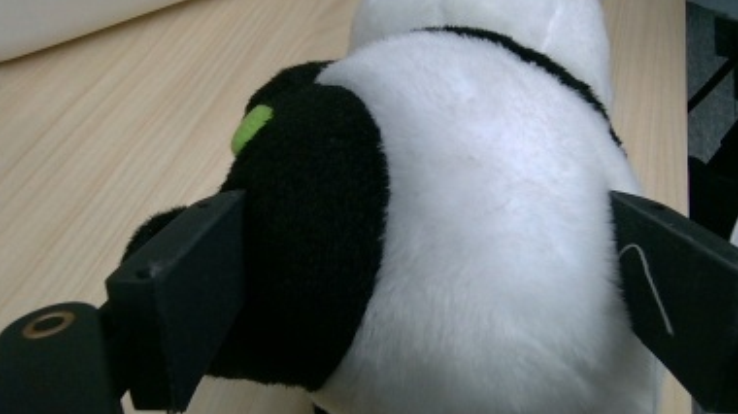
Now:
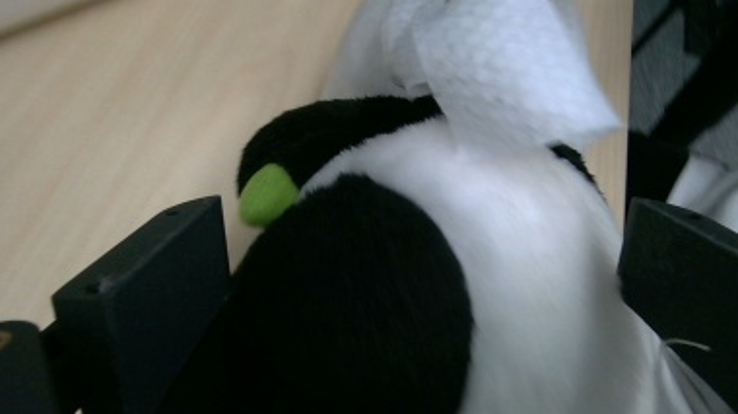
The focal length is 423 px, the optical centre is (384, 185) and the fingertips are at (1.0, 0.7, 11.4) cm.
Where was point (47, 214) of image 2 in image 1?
[98, 199]
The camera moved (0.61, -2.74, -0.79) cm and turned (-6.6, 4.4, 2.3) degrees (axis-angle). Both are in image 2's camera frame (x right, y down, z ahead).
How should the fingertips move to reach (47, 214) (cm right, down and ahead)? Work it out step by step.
Same point in image 1: (98, 199)
Lens distortion: small
Corrected for the turn = (98, 199) rotated by (6.6, -4.4, -2.3) degrees = (47, 162)
Shift in y = 162 - 214 = -52 px
Pixels from centre = 162 - 185 = -23 px
Depth = (focal length * move down - pixels from centre * move ahead) / shift = (423 * (-2.74) - (-23) * (-0.79)) / (-52) = (-1159.02 - 18.17) / (-52) = -1177.19 / (-52) = 22.6 cm
Right of the camera ≈ -18.2 cm
Down from the camera ≈ 1.6 cm
From the fingertips = (right, down, depth) - fingertips = (-18.2, 1.6, 22.6) - (1.0, 0.7, 11.4) = (-19.2, 0.9, 11.2) cm
If I closed now, would that point be between the fingertips? no
